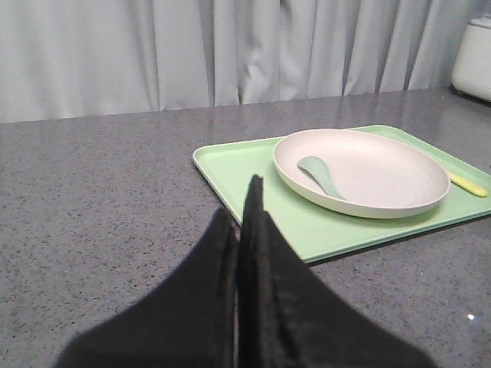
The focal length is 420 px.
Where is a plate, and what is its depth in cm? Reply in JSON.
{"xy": [384, 178], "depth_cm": 57.2}
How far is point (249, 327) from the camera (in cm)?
8.6
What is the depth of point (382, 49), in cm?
96.0
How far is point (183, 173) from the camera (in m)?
0.560
